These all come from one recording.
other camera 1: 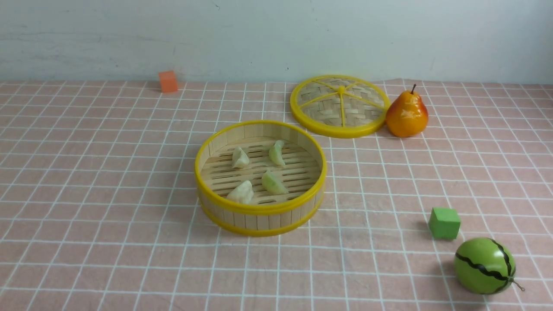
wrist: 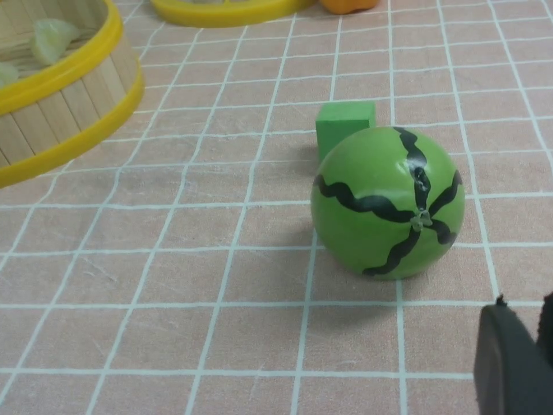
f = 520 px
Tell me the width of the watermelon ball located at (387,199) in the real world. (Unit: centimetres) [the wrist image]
7.3

